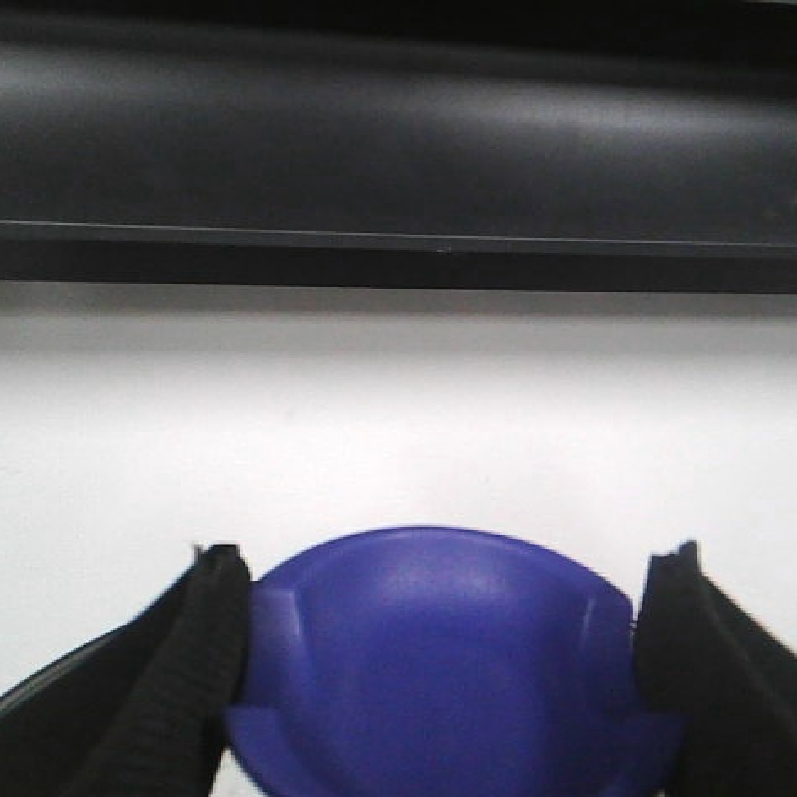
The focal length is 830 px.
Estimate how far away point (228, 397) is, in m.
0.40
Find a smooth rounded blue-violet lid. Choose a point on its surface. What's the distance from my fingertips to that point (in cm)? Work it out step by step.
Where the fingertips would meet: pixel (449, 608), depth ≈ 11.6 cm
Smooth rounded blue-violet lid: pixel (438, 667), depth ≈ 11.9 cm
Forward = object depth − fingertip depth = 11.9 − 11.6 = 0.3 cm
Right of the fingertips ≈ -0.2 cm
Down from the fingertips ≈ 0.9 cm
Total distance = √(forward² + right² + down²) = √(0.3² + (-0.2)² + 0.9²) = 1.0 cm
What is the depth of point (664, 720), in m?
0.10
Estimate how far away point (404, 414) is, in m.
0.42
